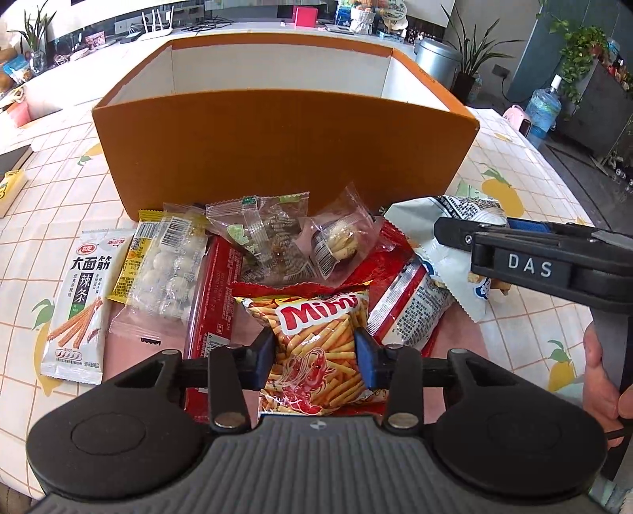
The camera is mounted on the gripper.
Input: Could you tell me how far apart the spot at x=241, y=34 and the spot at x=461, y=280 really are?
Output: 34.3 centimeters
Input: Tell me which of the spot at x=262, y=293 and the spot at x=519, y=163 sits nearer to the lens.
Output: The spot at x=262, y=293
Input: What's the spatial distance between the spot at x=262, y=293 and the spot at x=389, y=165?
Output: 13.3 centimeters
Input: Which is the more distant of the spot at x=177, y=152 and the spot at x=241, y=34?
Output: The spot at x=241, y=34
Input: depth from camera for the spot at x=284, y=223
Output: 17.9 centimeters
Input: Report the depth value at the spot at x=389, y=165.
Output: 20.9 centimeters
Input: Distance between the spot at x=177, y=152 and the spot at x=284, y=223 please
Output: 8.9 centimeters
